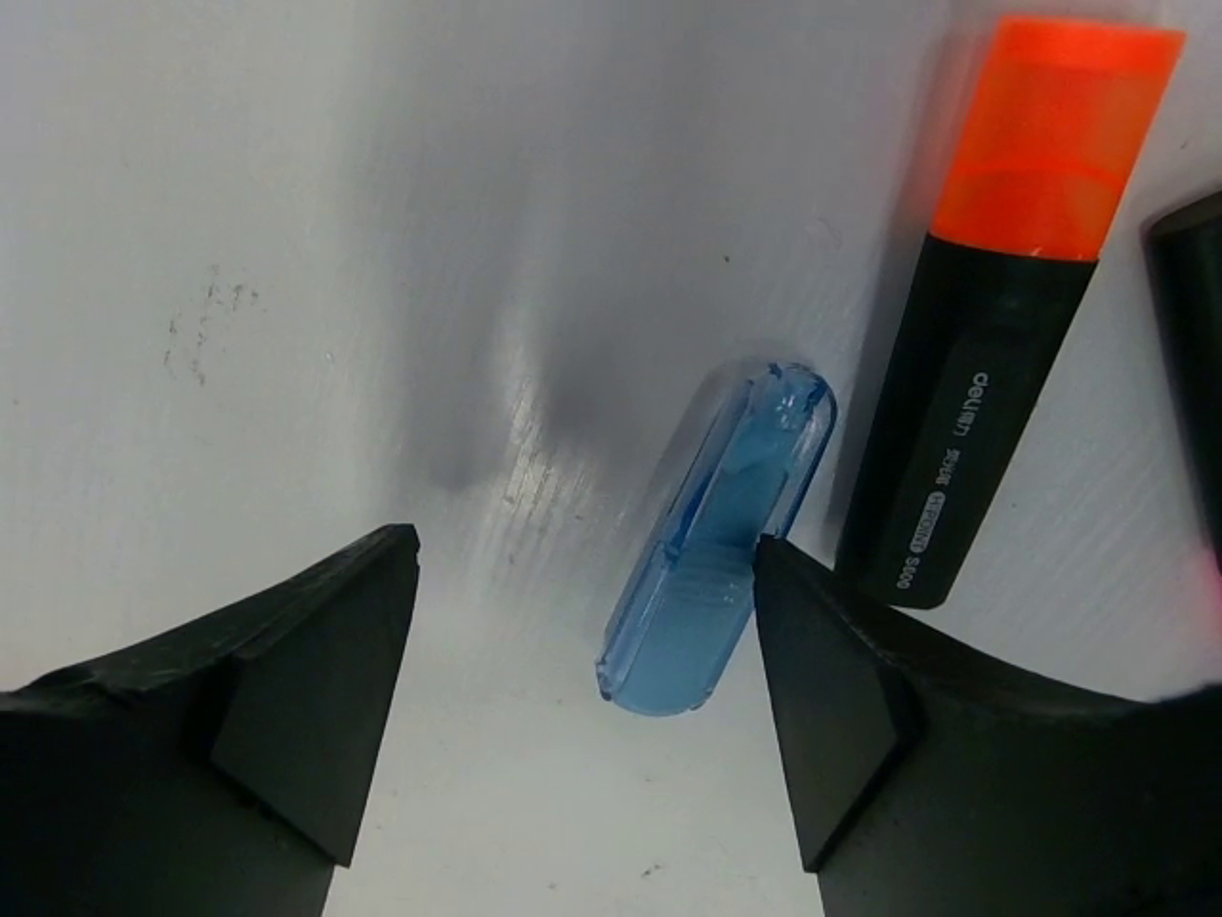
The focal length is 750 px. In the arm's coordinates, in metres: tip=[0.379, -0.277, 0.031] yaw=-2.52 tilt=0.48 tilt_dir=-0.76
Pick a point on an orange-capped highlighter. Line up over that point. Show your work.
Orange-capped highlighter: at (993, 325)
Going straight down, the gripper lands at: (589, 517)
Offset right in the picture ≈ 0.069 m
Offset up in the picture ≈ 0.048 m
Picture right, in the arm's axes = (cos(yaw), sin(yaw)) = (cos(-2.52), sin(-2.52)) = (-0.813, -0.582)
Picture up, in the arm's axes = (-sin(yaw), cos(yaw)) = (0.582, -0.813)
Move = offset right · picture right + offset up · picture up = 0.069 · (-0.813, -0.582) + 0.048 · (0.582, -0.813) = (-0.028, -0.079) m
New position = tip + move = (0.379, -0.277) + (-0.028, -0.079) = (0.351, -0.356) m
Distance to move = √((-0.028)² + (-0.079)²) = 0.084 m
Lined up to begin with (within 0.02 m)? 0.084 ≥ 0.02, so no
